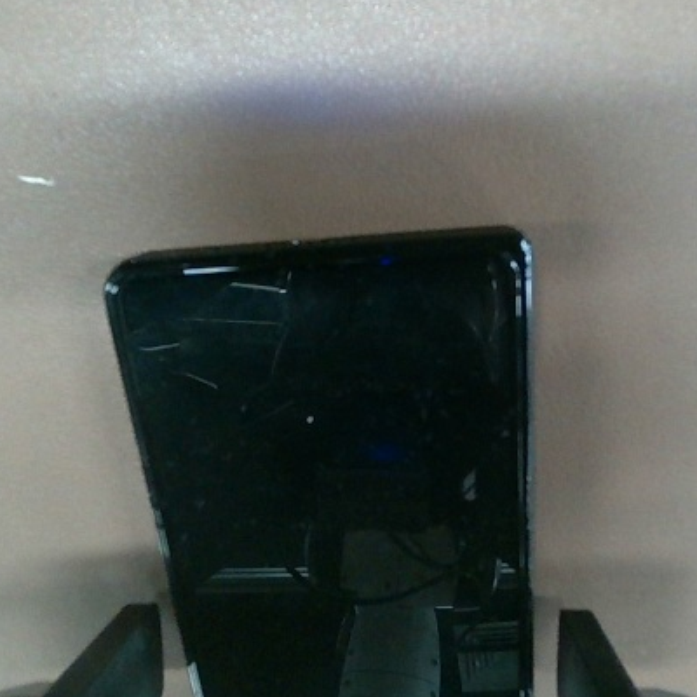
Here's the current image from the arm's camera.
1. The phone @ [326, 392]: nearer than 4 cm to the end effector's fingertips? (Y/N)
N
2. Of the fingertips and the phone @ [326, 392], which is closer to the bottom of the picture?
the fingertips
